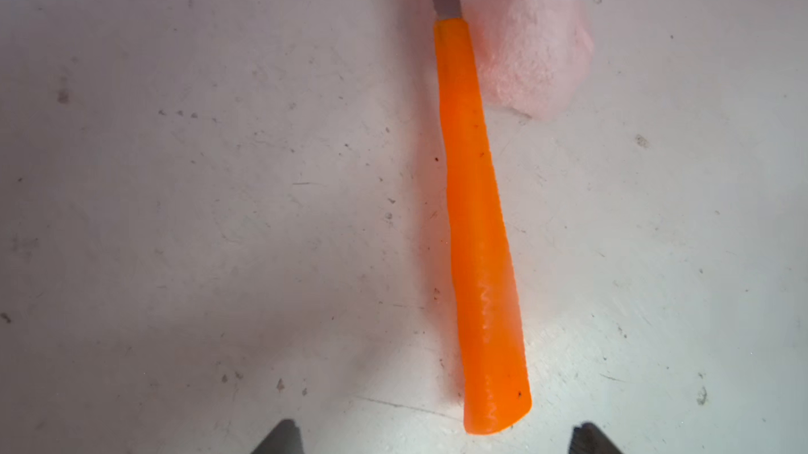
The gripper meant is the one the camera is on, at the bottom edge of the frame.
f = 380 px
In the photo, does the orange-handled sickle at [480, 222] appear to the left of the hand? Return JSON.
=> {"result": false}
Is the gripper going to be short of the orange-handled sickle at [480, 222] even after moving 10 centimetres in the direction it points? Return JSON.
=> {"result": false}
